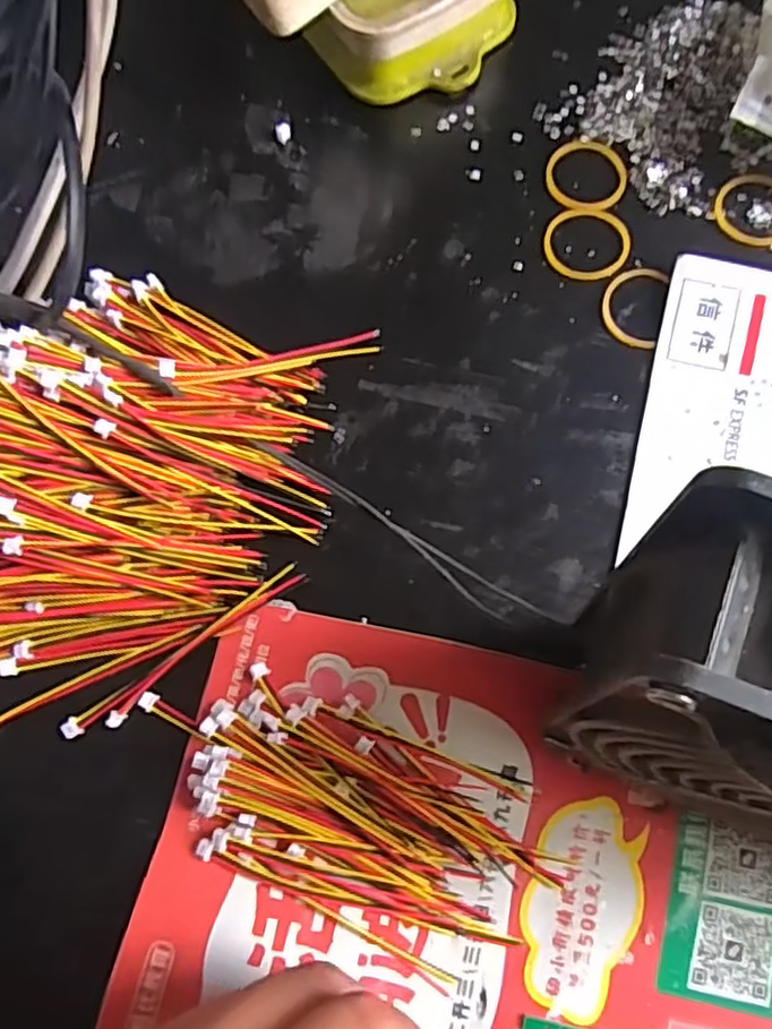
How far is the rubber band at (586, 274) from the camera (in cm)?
26.4
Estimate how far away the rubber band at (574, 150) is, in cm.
27.1
